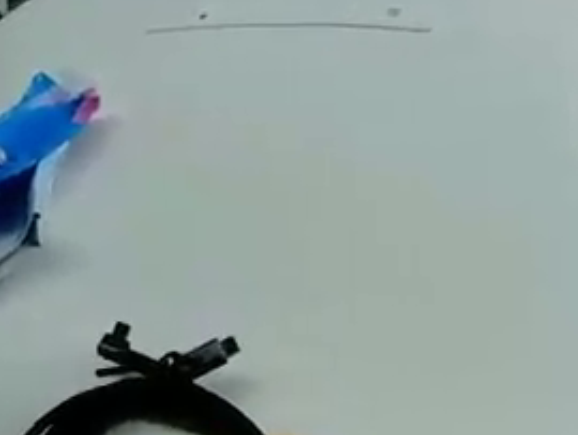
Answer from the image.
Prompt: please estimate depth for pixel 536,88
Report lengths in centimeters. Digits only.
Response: 29.1

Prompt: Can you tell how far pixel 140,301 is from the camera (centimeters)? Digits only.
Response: 20.1

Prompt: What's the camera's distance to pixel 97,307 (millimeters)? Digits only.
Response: 201

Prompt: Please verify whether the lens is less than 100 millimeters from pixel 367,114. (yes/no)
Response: no

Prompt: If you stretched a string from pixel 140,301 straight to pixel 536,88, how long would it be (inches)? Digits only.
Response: 11.9

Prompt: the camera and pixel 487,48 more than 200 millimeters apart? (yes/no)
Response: yes

